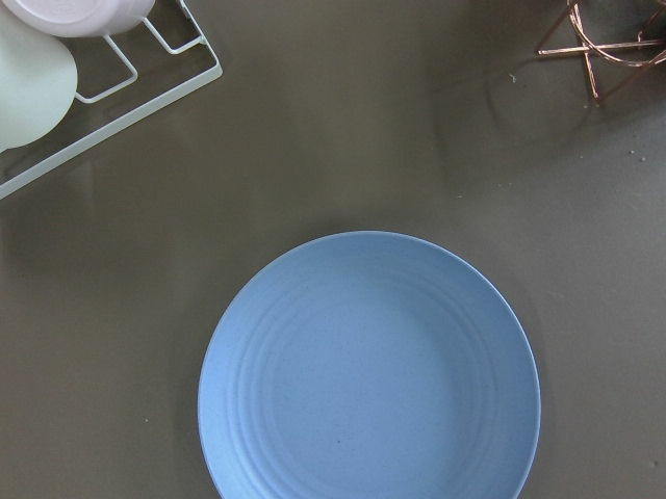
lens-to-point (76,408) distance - 337 mm
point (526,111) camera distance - 373 mm
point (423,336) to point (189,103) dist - 246 mm
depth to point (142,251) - 353 mm
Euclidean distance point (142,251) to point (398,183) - 195 mm
